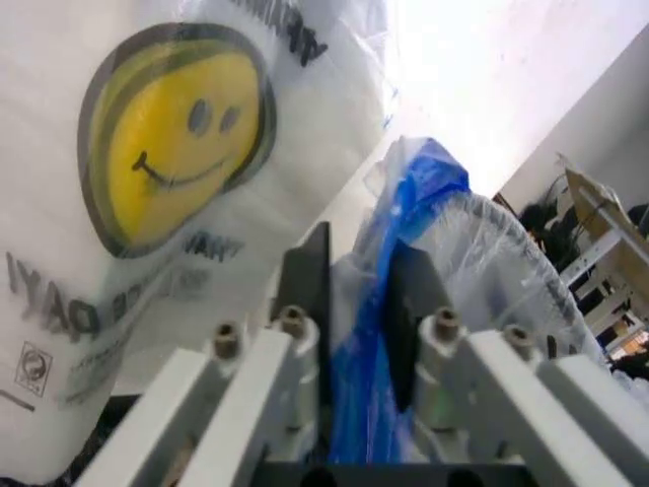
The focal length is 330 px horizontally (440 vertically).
How far into the scene is the surface at (83, 225), counting from the camera (cm)? Return JSON. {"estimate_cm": 16.6}
what depth is the surface at (507, 102) at
Measure in cm. Return JSON. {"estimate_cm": 42.2}
What is the Euclidean distance between the surface at (367, 141) and the surface at (507, 102) (cm)? Return JSON. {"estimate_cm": 24.2}
What's the camera depth reading for the surface at (185, 294) (cm)? Return JSON. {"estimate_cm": 31.4}
the surface at (354, 201) or the surface at (98, 182) nearer to camera
Return JSON. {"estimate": "surface at (98, 182)"}
Measured from the camera, is the surface at (367, 141) farther than the surface at (231, 82)? Return JSON. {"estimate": true}
What is the direct line distance between the surface at (98, 182) and the surface at (354, 201) (cm)? Return JSON. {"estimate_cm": 29.0}
Based on this photo, what's the distance between the surface at (83, 225) and the surface at (231, 82) (cm)? Return JSON. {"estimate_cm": 10.1}
